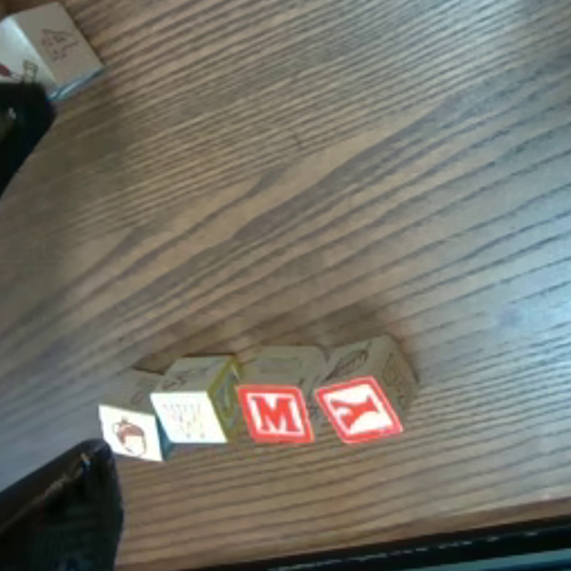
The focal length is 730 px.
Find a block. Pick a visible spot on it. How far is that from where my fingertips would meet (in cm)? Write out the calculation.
Where the fingertips would meet: pixel (396, 482), depth: about 9.5 cm
Block: pixel (192, 396), depth: about 32.4 cm
Forward = object depth - fingertip depth = 32.4 - 9.5 = 22.9 cm
Right of the fingertips: about -9.1 cm
Down from the fingertips: about 4.6 cm
Total distance = sqrt(forward^2 + right^2 + down^2) = sqrt(22.9^2 + (-9.1)^2 + 4.6^2) = 25.1 cm
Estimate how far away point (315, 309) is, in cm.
32.4
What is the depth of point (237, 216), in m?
0.31
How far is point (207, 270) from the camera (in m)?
0.33
